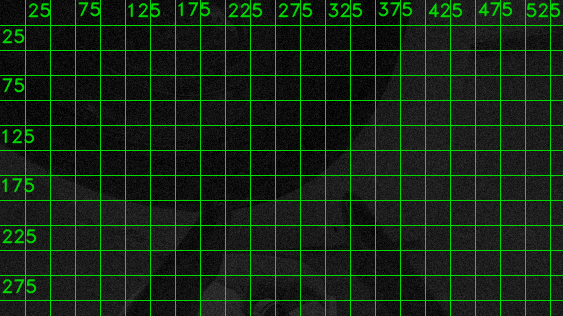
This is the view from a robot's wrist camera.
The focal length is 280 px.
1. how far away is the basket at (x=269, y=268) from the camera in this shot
41.5 cm
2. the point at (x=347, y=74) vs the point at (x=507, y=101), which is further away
The point at (x=507, y=101)
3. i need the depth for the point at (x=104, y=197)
45.7 cm
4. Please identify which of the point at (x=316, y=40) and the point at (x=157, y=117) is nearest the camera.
The point at (x=316, y=40)
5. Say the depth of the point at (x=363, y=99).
27.6 cm
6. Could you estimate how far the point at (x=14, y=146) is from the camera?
37.3 cm
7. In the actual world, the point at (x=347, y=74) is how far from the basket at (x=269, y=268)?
29.9 cm
